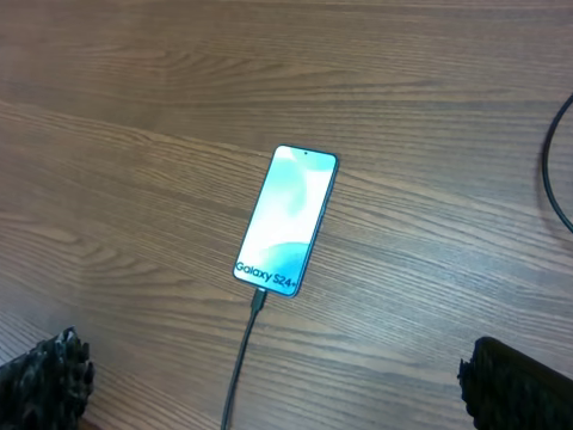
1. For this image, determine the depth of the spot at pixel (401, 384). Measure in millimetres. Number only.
348
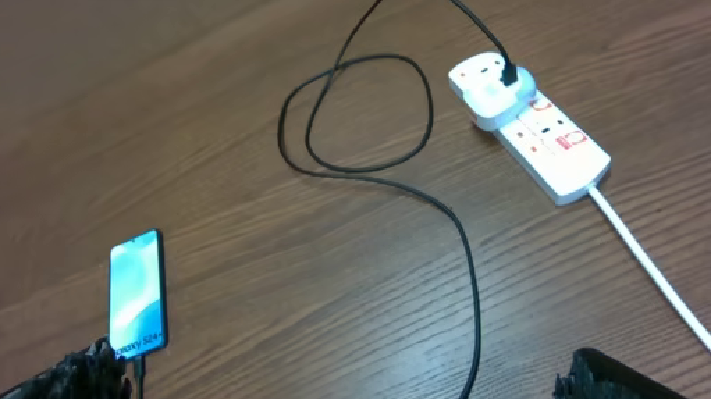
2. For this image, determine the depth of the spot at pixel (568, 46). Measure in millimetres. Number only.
531
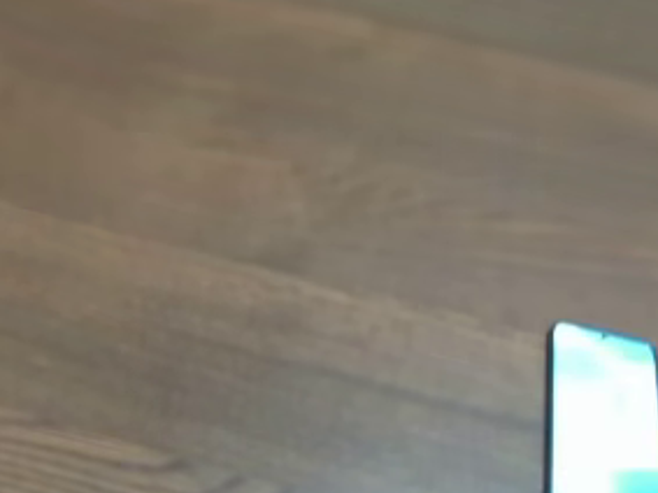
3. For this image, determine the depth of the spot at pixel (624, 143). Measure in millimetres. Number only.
733
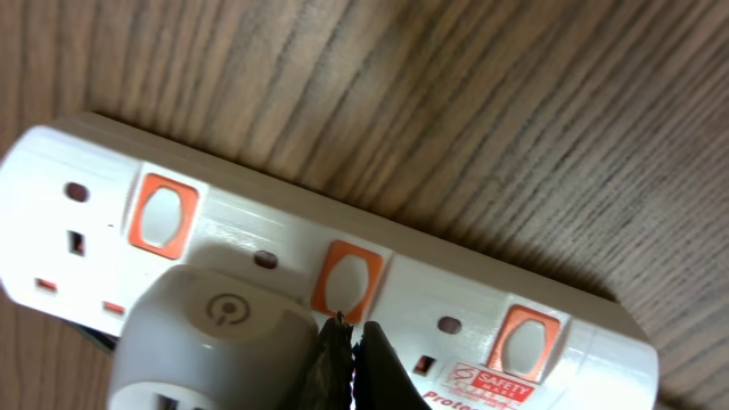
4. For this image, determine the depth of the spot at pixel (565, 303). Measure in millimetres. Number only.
108
